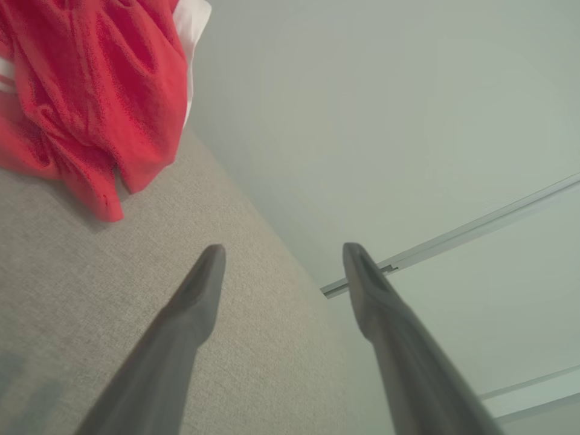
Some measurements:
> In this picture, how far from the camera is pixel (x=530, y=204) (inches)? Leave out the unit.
32.0
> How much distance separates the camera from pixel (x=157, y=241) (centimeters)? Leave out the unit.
22.8
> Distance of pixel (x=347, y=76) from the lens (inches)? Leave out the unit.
25.6
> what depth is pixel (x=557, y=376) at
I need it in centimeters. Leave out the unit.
124.0
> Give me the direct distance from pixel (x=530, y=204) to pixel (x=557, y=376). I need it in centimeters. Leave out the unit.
100.7
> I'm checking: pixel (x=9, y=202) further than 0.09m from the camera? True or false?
True.
